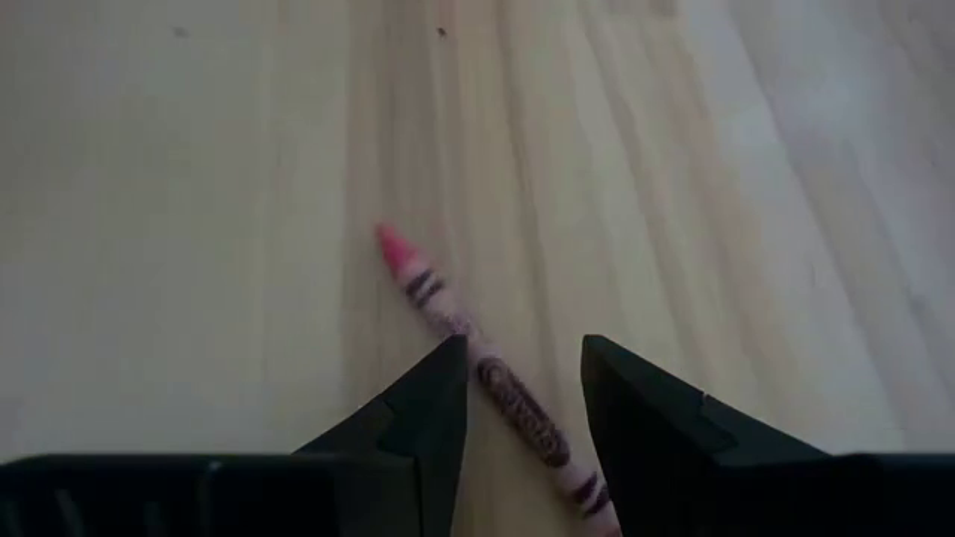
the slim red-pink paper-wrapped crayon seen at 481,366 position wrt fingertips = 1.1cm to the left, then 0.8cm down, then 0.7cm forward
